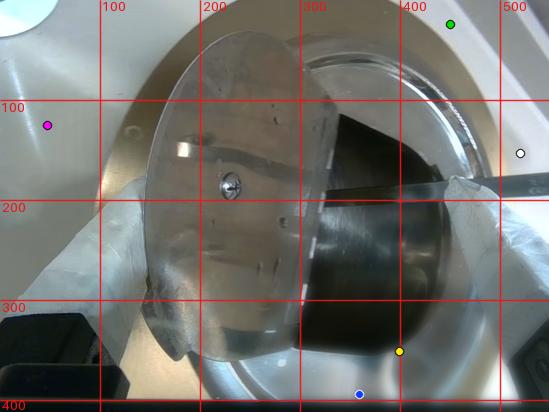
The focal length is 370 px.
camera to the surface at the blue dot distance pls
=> approx. 210 millimetres
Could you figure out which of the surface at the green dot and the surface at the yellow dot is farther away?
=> the surface at the green dot
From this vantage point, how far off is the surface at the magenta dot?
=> approx. 147 millimetres
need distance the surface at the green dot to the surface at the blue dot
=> approx. 265 millimetres
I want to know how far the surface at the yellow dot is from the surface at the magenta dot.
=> approx. 221 millimetres
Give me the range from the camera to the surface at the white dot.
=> approx. 317 millimetres
